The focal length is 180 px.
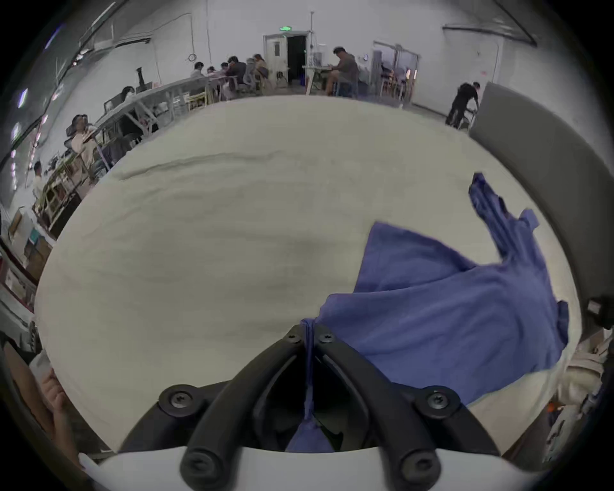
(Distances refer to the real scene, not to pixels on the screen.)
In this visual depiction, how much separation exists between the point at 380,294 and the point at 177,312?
0.684ft

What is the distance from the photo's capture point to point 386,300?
0.535ft

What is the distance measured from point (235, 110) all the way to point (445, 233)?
35.81 inches

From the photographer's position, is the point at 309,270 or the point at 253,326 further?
the point at 309,270

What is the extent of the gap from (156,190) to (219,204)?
184 millimetres

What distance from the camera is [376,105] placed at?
812mm

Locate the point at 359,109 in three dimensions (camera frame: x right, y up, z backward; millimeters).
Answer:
(236, 616, -652)

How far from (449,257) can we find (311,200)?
202 millimetres

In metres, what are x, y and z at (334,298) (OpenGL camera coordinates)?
(0.026, -0.050, -0.166)

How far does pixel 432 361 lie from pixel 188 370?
0.24 m

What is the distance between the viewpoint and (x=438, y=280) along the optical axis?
6.99 inches

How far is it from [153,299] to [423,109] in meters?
8.11

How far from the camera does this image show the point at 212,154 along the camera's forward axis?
343 mm

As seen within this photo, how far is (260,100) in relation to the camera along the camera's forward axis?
77.5 cm

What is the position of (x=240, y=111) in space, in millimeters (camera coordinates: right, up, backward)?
(-283, 574, -608)

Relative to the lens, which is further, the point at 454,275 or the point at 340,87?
the point at 340,87

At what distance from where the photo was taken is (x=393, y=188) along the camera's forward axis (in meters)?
0.28

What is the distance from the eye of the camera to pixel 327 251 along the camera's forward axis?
0.20 m

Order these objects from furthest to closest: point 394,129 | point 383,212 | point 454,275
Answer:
point 394,129
point 383,212
point 454,275

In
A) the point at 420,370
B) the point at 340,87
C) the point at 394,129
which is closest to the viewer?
the point at 420,370

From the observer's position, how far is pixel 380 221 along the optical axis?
9.07 inches

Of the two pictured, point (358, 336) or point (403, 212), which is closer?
point (358, 336)

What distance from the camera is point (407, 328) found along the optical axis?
0.15m
